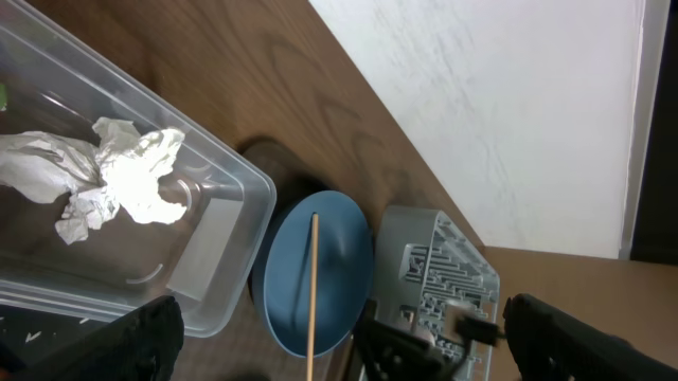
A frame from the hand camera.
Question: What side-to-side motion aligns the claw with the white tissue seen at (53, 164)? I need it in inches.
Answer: 7.4 in left to line up with the white tissue seen at (53, 164).

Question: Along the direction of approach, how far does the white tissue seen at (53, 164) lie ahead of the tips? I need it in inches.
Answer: 5.4 in in the pointing direction.

